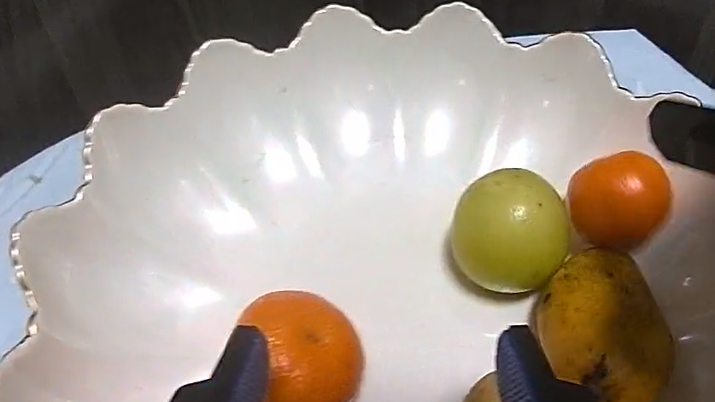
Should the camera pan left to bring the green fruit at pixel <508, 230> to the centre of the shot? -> no
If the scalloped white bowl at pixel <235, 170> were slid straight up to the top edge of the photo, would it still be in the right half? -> no
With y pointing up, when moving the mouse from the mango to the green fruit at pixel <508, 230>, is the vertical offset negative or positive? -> positive
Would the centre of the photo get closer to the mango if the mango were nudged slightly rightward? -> no
